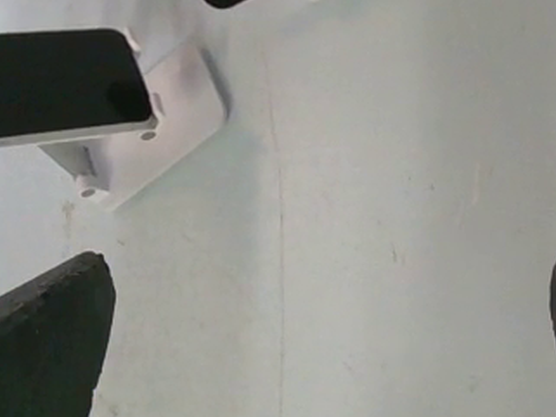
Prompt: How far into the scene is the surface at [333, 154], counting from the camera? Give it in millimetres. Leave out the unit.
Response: 408

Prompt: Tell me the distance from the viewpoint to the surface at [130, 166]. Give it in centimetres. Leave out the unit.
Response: 47.9

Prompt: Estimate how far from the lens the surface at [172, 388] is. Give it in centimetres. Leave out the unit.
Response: 44.1

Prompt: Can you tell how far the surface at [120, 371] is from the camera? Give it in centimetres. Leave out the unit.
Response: 46.5

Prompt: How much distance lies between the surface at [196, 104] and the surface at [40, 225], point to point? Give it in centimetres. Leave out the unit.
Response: 15.0

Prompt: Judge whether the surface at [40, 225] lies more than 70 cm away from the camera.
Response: Nope.

